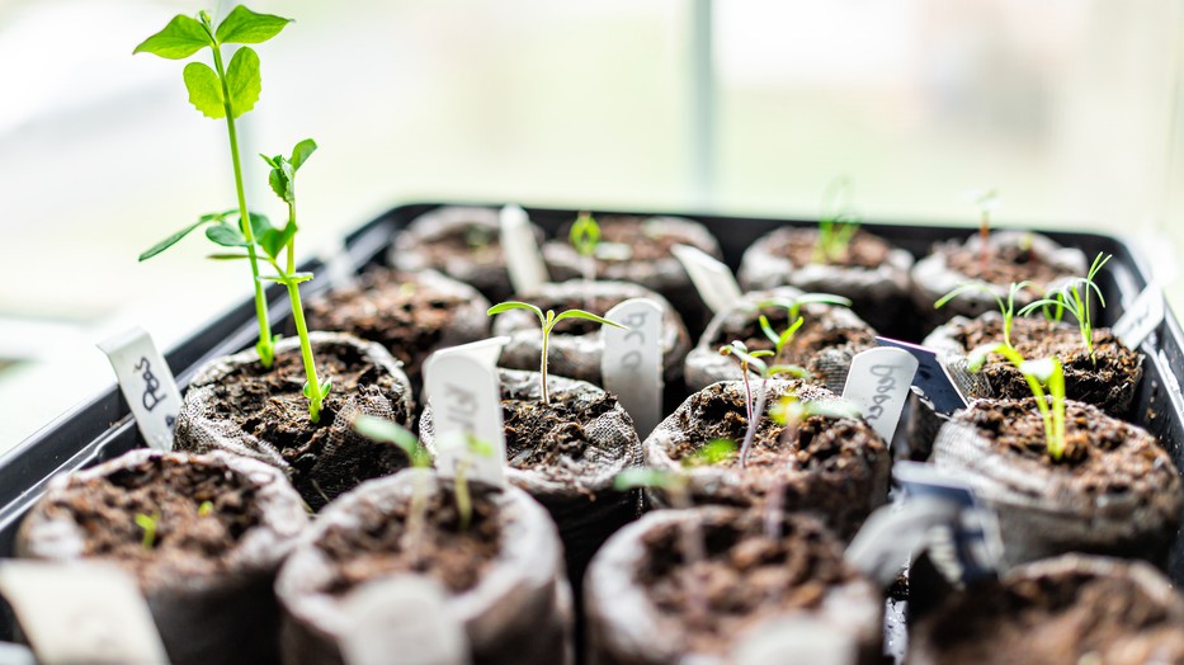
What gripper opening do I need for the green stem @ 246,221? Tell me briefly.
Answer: Just about 0.2 cm.
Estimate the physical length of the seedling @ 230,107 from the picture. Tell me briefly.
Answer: 6.6 cm, roughly.
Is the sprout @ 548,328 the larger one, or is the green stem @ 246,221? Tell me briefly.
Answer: The green stem, by longest dimension.
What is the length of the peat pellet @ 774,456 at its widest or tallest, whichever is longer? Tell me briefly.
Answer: Looks like 4.1 cm.
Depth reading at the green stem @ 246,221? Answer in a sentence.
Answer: That's 29.6 cm.
